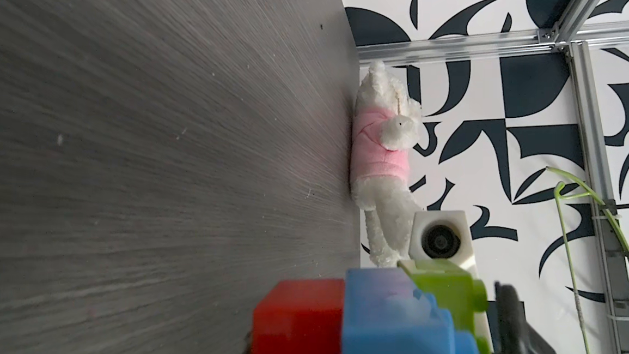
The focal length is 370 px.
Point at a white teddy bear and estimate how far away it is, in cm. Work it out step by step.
Position in the image: (388, 114)
Endpoints: (350, 164), (408, 164)
Size in pixels = 408 − 350 = 58 px
Physical size ≈ 8.3 cm
Depth = focal length × physical size ÷ size in pixels = 370 × 8.3 ÷ 58 = 52.9 cm
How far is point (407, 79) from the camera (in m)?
0.754
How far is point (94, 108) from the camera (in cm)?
12.2
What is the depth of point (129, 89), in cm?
13.8
